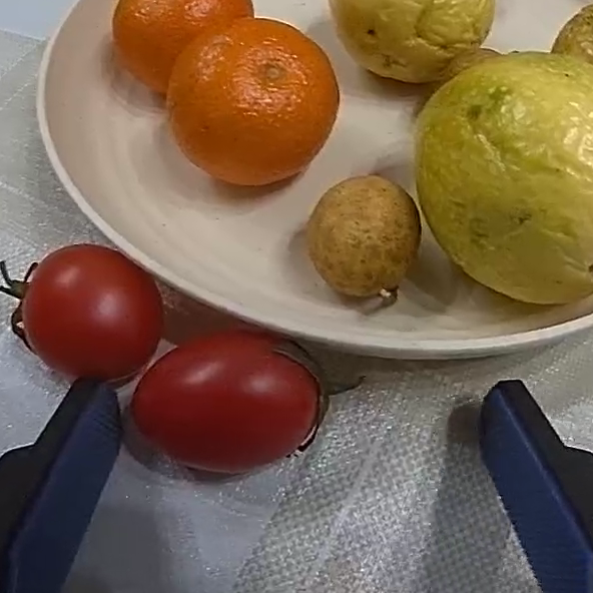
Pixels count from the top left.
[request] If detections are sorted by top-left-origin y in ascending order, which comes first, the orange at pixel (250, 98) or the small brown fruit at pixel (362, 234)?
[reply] The orange.
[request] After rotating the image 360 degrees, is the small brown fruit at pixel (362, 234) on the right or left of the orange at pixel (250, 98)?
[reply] Right.
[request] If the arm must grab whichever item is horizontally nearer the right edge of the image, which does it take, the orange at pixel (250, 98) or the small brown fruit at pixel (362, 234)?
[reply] The small brown fruit.
